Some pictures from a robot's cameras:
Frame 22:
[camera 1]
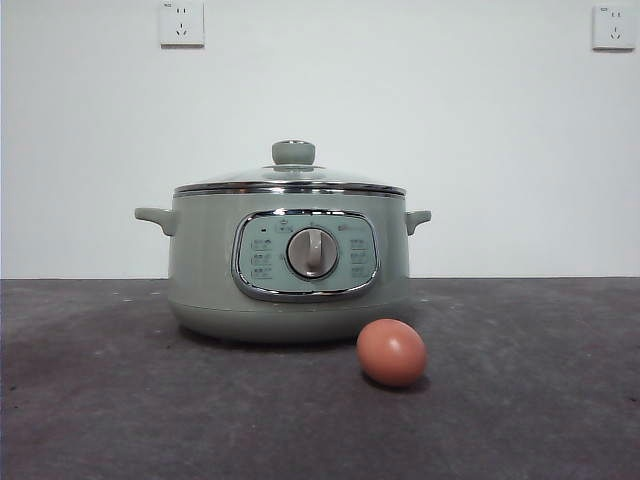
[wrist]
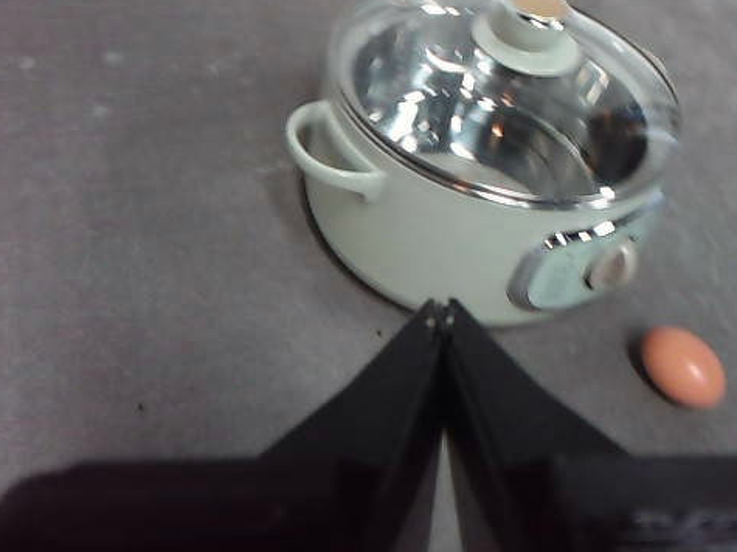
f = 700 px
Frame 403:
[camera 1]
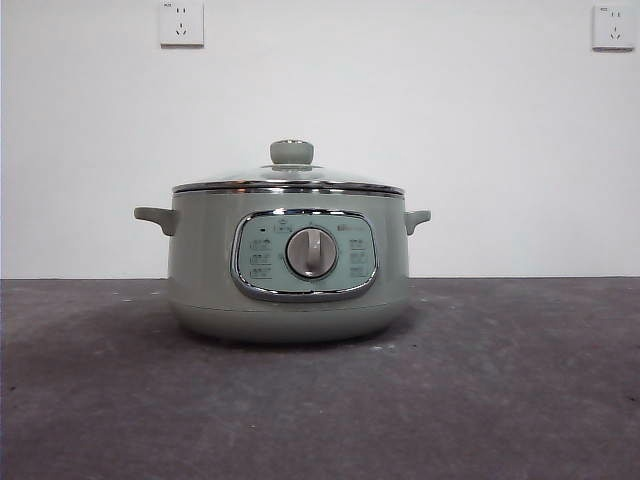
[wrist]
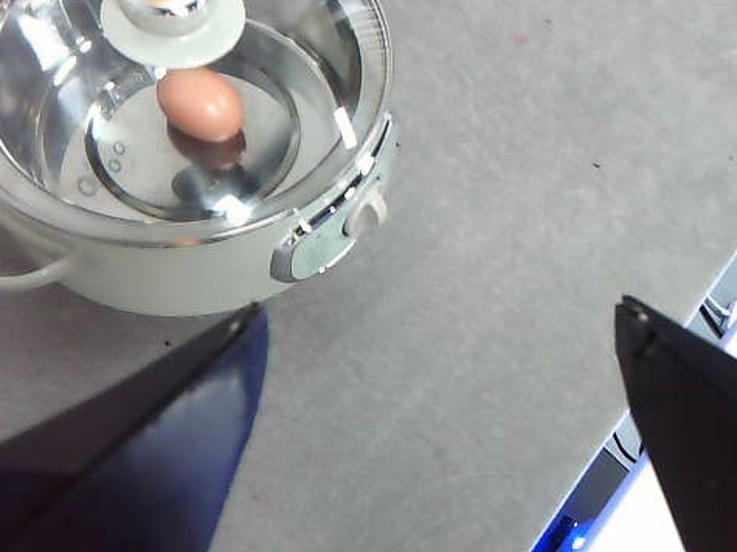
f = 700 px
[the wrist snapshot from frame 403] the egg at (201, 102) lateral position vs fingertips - Left by 149 millimeters
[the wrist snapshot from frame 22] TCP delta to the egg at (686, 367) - Right by 161 millimeters; down by 205 millimeters; forward by 276 millimeters
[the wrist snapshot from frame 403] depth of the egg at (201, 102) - 437 millimeters
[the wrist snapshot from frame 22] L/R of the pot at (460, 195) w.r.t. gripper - Right
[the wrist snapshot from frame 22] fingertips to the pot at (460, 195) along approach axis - 238 millimeters
